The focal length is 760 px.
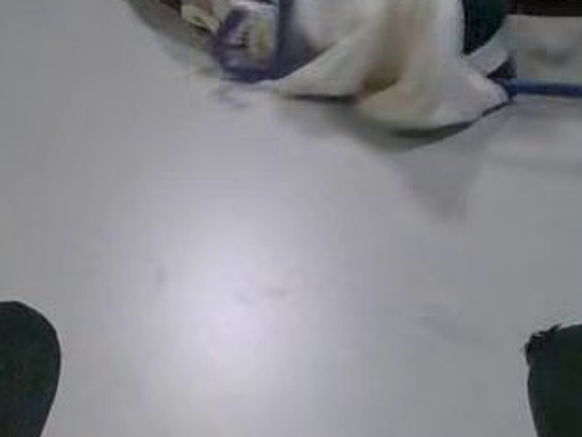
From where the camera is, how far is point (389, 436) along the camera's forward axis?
0.230m

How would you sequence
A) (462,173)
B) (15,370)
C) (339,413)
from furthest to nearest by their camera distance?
1. (462,173)
2. (339,413)
3. (15,370)

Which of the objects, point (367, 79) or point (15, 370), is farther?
point (367, 79)

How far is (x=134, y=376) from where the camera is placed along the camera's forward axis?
244mm

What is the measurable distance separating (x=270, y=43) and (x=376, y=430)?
0.218 m

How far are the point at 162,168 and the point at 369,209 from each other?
3.59 inches

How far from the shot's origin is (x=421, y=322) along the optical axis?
0.265 metres

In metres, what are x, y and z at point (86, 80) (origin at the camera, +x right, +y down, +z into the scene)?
(-0.105, -0.069, 0.380)

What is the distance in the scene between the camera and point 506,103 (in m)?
0.368

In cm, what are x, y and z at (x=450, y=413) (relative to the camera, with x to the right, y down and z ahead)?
(5.0, 6.2, 23.7)

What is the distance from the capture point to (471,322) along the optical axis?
0.266 meters

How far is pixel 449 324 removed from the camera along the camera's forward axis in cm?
26.5

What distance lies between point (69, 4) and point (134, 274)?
230mm

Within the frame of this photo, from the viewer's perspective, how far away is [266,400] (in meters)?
0.239

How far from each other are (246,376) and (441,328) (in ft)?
0.231

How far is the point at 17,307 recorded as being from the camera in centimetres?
8.9

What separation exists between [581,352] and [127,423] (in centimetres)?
17.2

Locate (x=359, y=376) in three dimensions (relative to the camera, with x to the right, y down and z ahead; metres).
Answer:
(0.022, 0.053, 0.247)

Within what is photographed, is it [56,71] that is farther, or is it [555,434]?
[56,71]

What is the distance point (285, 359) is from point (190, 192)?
0.096m

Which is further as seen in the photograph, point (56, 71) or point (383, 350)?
point (56, 71)

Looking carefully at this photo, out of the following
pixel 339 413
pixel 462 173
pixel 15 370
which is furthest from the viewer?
pixel 462 173

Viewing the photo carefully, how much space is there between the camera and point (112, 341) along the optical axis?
25.5 centimetres
